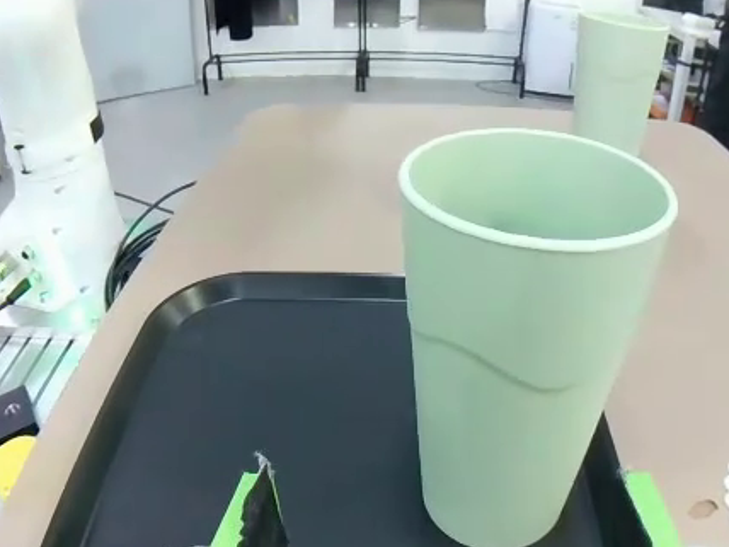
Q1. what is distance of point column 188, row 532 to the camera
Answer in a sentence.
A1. From the viewpoint of this photo, point column 188, row 532 is 25.3 cm away.

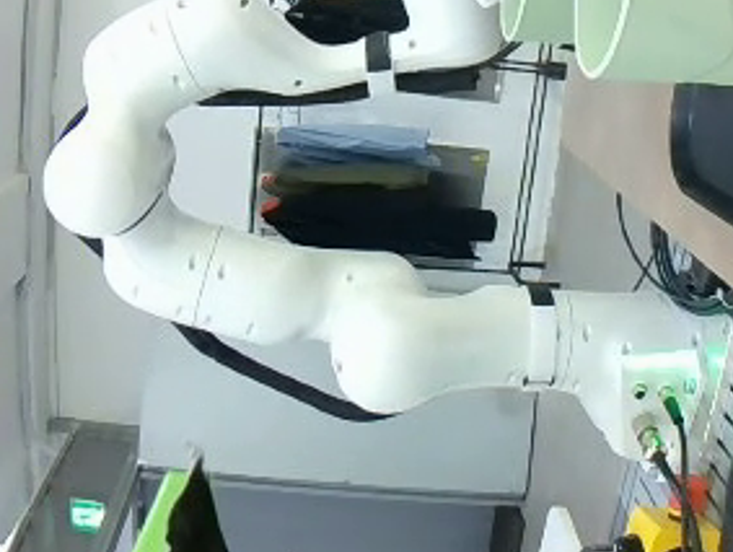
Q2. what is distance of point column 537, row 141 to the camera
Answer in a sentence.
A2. From the viewpoint of this photo, point column 537, row 141 is 426.8 cm away.

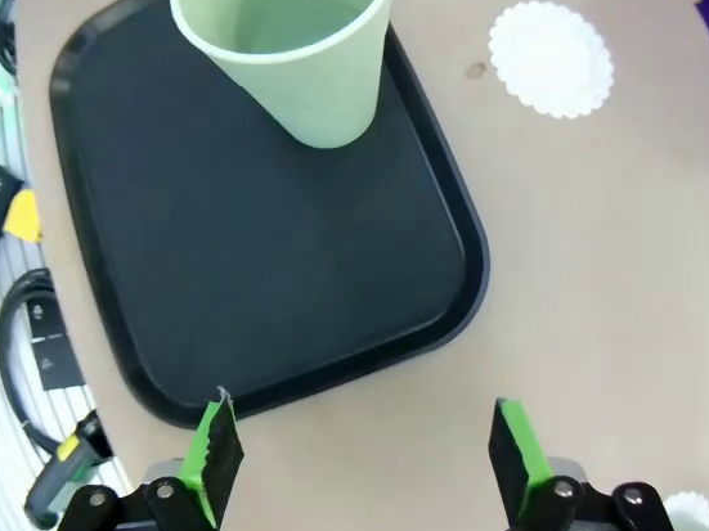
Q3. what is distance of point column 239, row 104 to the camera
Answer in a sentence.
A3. From the viewpoint of this photo, point column 239, row 104 is 30.3 cm away.

